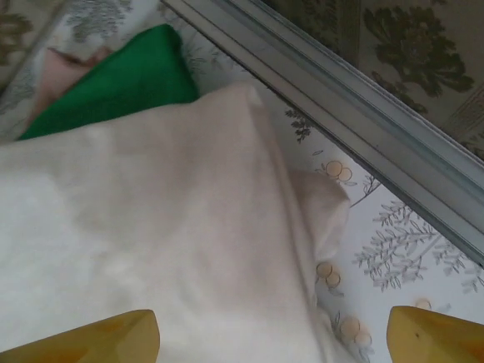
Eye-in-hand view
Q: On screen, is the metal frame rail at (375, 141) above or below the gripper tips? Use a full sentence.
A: The metal frame rail at (375, 141) appears above the gripper tips in the image.
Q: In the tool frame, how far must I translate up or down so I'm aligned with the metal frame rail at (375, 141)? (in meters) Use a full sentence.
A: For the arm to point straight at the metal frame rail at (375, 141), its up/down shift in the gripper frame is 0.02 m up.
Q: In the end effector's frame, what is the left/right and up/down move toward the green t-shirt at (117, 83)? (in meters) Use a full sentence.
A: To center the green t-shirt at (117, 83) on the tool axis, the gripper moves 0.09 m to the left and 0.05 m up.
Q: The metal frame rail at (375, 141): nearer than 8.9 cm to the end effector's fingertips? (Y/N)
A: N.
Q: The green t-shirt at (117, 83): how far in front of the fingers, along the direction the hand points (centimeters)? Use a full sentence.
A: In the pointing direction, the distance still to close between the jaws and the green t-shirt at (117, 83) is 13 cm.
